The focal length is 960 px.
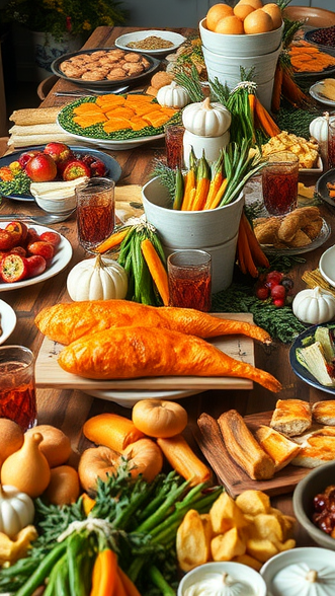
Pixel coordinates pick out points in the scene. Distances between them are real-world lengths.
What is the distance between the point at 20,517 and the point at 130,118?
1.68 metres

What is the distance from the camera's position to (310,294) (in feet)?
6.02

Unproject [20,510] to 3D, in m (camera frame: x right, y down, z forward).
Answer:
(-0.20, 0.28, 1.32)

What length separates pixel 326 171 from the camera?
2497 mm

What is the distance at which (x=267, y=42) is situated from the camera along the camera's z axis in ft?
8.37

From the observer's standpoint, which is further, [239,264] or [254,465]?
[239,264]

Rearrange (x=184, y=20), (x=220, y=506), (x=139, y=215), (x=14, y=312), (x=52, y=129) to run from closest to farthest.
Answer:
(x=220, y=506)
(x=14, y=312)
(x=139, y=215)
(x=52, y=129)
(x=184, y=20)

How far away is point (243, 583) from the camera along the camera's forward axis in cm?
121

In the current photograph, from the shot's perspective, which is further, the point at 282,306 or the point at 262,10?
the point at 262,10

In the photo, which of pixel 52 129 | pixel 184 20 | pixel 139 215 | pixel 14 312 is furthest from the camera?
pixel 184 20

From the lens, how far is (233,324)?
173cm

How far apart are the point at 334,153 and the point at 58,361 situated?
3.97ft

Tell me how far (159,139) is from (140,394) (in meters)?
1.33

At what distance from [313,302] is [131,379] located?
1.35ft

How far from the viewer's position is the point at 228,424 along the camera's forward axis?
153 centimetres

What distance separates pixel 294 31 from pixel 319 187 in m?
0.88

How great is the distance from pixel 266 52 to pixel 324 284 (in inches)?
34.4

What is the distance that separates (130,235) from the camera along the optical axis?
6.18 feet

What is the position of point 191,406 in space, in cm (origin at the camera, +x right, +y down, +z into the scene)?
(4, 18, 165)

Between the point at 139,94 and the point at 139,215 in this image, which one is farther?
the point at 139,94

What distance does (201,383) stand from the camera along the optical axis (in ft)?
5.25

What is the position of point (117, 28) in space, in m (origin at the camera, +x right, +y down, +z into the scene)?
(-0.20, -1.07, 3.82)

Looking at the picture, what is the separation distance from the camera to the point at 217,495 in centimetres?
137
